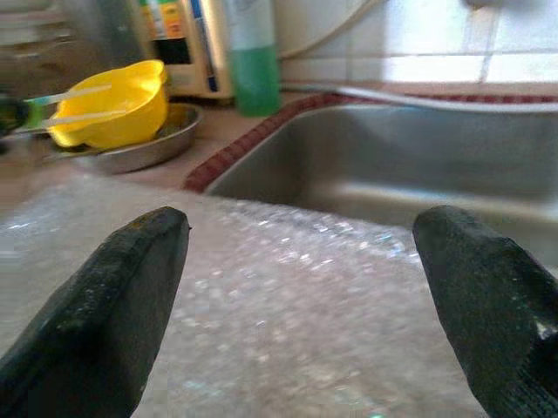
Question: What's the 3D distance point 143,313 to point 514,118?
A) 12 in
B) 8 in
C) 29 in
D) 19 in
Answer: D

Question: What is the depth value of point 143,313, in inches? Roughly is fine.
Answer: 3 in

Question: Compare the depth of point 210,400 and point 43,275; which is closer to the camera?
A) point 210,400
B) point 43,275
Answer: A

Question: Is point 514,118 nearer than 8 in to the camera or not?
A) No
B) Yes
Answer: A

